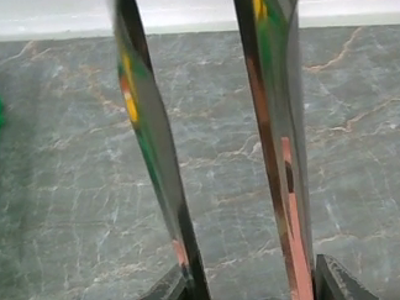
I want to know how far the spot at [67, 205] is from the camera.
Answer:
14.9 inches
I want to know how far the spot at [1, 273] is from the camera.
Answer:
14.1 inches
I want to know how far the spot at [109, 108] is from the camera.
Answer:
16.7 inches
I want to know how far the spot at [79, 123] is from the camera.
Answer:
16.6 inches
